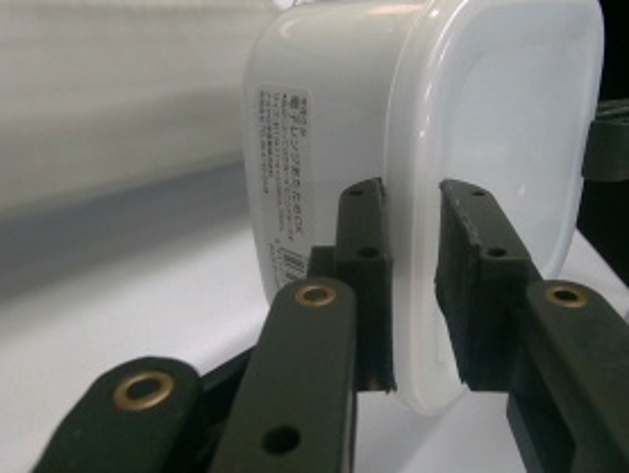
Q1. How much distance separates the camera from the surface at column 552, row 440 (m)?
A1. 0.067 m

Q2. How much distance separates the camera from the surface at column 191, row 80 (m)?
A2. 0.345 m

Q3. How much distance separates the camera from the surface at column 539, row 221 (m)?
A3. 0.189 m

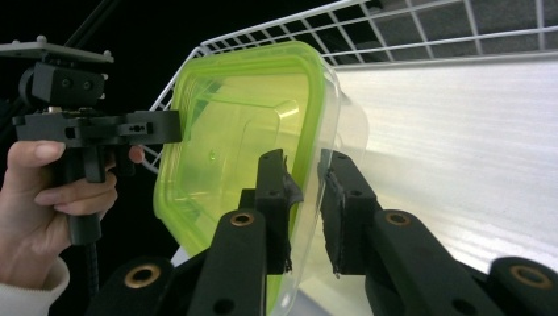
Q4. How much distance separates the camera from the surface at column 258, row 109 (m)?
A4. 0.172 m

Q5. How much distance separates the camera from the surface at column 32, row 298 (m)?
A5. 0.257 m

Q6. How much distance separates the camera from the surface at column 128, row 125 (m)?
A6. 0.204 m

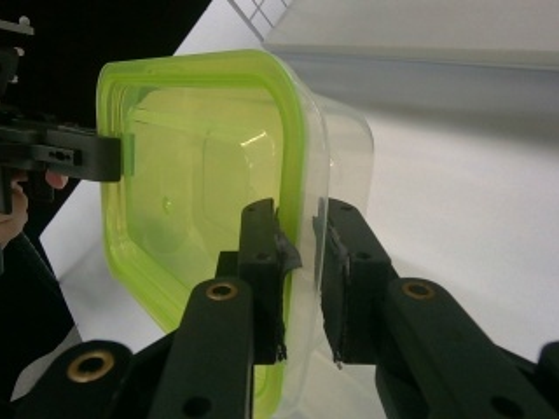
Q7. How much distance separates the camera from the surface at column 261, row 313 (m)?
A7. 0.077 m

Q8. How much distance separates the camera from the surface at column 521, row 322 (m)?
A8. 0.157 m

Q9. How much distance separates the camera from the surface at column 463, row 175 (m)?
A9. 0.198 m

